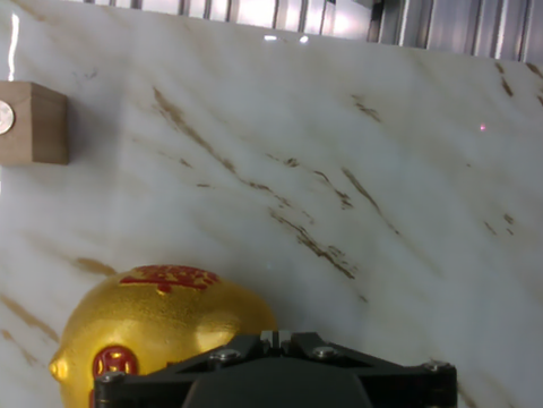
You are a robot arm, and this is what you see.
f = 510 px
What's the distance from my viewpoint to the spot at pixel 55,109 (mm)? Number only.
415
is the camera less than 230 millimeters away from the spot at pixel 420,258
no
How much is the distance from the spot at pixel 411,135 to the spot at pixel 157,27 (mm)? Number only.
230
please estimate depth for the spot at pixel 157,27
Use mm. Number only.
430
What depth does the camera see the spot at pixel 492,269 at (mm)? Number only.
422
How far does the spot at pixel 25,170 sit from the spot at pixel 55,109 (mm)? Number only.
64
